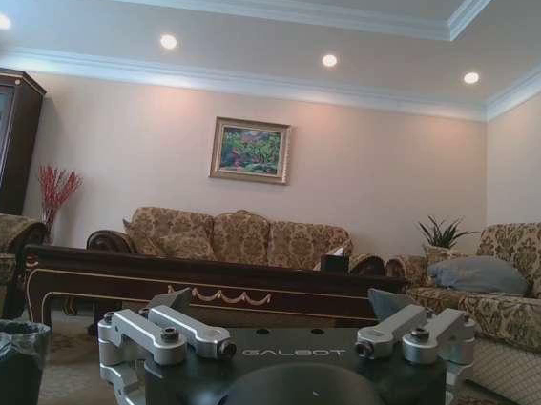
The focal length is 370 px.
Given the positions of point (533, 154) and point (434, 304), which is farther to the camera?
point (533, 154)

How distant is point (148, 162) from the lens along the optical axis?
12.717 feet

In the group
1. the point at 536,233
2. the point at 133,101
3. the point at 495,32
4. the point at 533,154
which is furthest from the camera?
the point at 133,101

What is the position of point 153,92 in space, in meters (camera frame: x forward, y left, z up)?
(4.009, 1.263, 1.180)

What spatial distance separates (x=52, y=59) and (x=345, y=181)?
341.5cm

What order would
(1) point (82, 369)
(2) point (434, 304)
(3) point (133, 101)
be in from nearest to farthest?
(1) point (82, 369), (2) point (434, 304), (3) point (133, 101)

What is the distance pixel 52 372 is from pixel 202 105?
3.087 meters

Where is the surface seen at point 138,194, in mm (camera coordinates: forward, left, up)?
(3811, 1353, 77)

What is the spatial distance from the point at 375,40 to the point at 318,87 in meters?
0.934

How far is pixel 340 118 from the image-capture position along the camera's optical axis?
415.2cm

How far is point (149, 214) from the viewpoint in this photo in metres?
3.497

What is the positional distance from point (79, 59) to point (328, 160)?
2883 millimetres

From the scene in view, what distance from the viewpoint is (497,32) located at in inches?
122.47

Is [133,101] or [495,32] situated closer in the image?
[495,32]

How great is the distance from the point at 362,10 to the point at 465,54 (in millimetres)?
1082

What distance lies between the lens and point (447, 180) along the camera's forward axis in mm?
4142

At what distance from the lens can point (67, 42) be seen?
375.1 cm

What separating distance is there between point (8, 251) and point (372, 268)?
96.52 inches

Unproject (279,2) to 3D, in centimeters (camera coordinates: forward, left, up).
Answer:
(312.6, -7.0, 166.6)

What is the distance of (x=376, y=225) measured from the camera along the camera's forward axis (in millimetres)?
3981

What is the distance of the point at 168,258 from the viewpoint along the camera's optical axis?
165.1cm

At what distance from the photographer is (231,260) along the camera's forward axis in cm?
329.7

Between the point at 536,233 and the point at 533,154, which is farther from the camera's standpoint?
the point at 533,154
